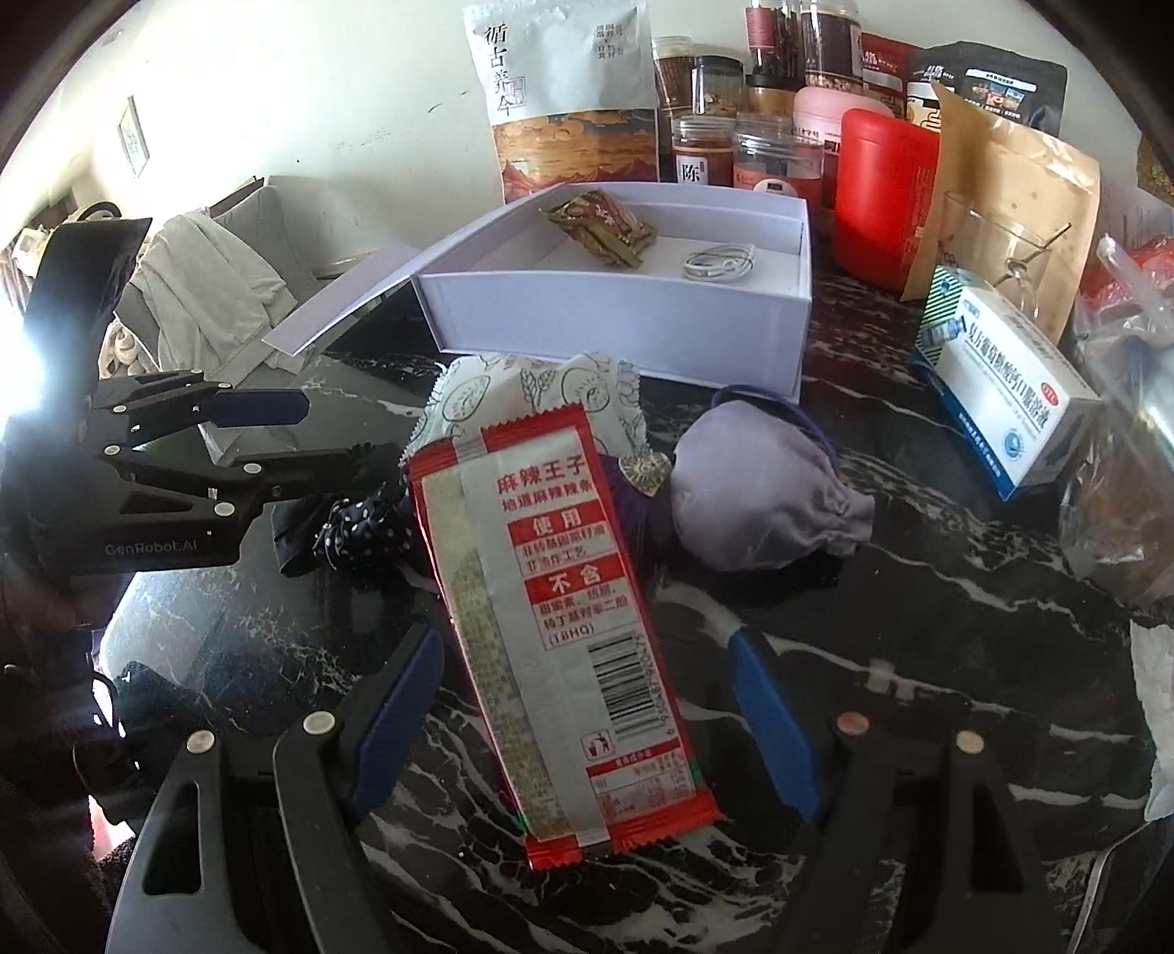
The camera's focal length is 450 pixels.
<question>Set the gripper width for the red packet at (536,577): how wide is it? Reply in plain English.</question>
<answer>I'd estimate 0.053 m.</answer>
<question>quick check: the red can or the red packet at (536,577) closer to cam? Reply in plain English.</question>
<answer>The red packet is closer.</answer>
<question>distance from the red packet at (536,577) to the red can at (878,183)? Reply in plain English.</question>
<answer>Just about 0.369 m.</answer>
